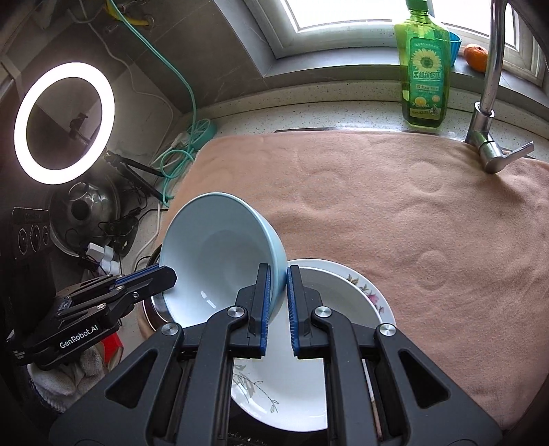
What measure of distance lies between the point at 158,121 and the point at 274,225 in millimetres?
557

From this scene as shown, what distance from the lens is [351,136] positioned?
12.38 inches

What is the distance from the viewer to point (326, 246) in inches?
10.05

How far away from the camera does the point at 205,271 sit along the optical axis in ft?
0.553

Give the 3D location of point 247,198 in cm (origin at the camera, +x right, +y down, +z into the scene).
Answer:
(-4.6, -3.1, 34.1)

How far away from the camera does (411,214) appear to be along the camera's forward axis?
0.223 m

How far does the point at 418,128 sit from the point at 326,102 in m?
0.217

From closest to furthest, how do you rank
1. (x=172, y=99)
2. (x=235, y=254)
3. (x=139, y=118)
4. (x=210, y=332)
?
(x=210, y=332), (x=235, y=254), (x=139, y=118), (x=172, y=99)

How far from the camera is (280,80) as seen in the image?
42.1 centimetres

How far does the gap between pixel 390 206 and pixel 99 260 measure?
2.273ft

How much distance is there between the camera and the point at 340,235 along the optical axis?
0.251 metres

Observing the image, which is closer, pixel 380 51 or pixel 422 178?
pixel 422 178

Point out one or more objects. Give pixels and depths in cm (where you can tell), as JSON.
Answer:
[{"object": "pale blue bowl", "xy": [220, 254], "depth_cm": 16.7}, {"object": "peach towel", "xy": [412, 220], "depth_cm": 22.0}, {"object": "ring light", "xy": [63, 122]}, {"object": "green soap bottle", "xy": [424, 79], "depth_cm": 21.3}, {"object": "steel faucet", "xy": [487, 103]}]

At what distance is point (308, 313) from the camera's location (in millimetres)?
80

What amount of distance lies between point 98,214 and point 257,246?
67.7cm

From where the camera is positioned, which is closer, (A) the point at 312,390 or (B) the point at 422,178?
(A) the point at 312,390

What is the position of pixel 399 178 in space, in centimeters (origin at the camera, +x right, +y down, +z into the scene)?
(16.8, -5.2, 24.8)

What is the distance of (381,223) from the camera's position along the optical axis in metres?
0.235
